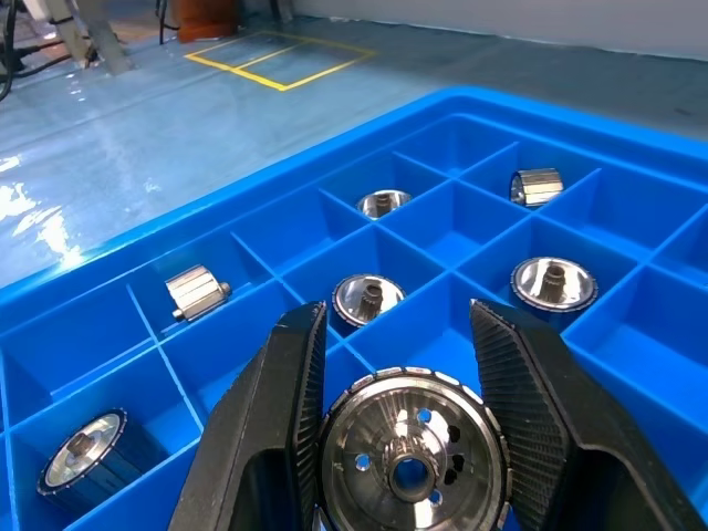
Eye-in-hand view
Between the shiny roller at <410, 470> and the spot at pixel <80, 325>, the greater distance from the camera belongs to the spot at pixel <80, 325>.
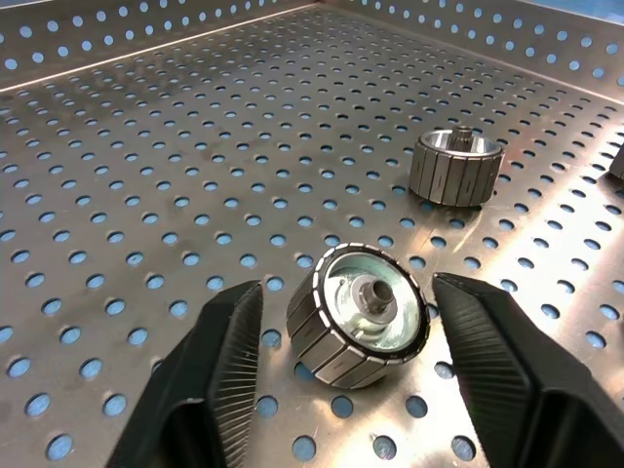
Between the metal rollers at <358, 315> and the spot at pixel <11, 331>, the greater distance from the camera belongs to the spot at pixel <11, 331>.
